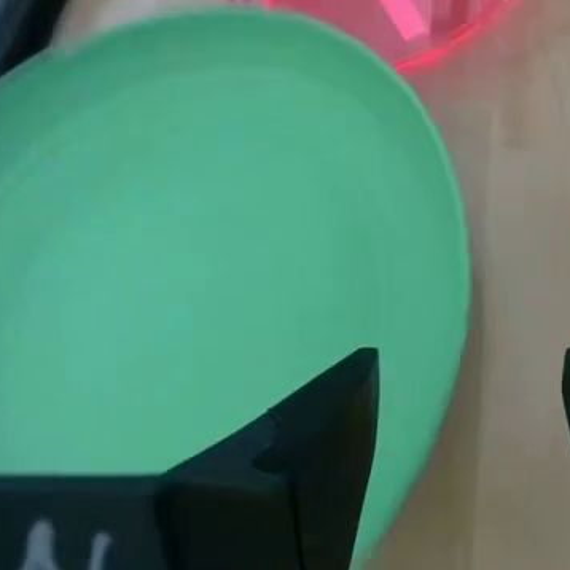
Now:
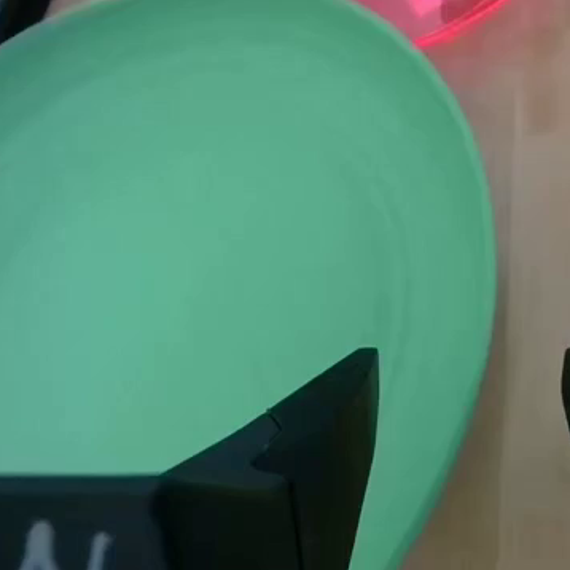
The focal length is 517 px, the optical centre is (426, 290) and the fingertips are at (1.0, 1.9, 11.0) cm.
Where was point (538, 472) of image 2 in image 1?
[516, 462]
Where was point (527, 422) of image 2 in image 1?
[505, 415]
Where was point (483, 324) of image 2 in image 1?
[459, 324]
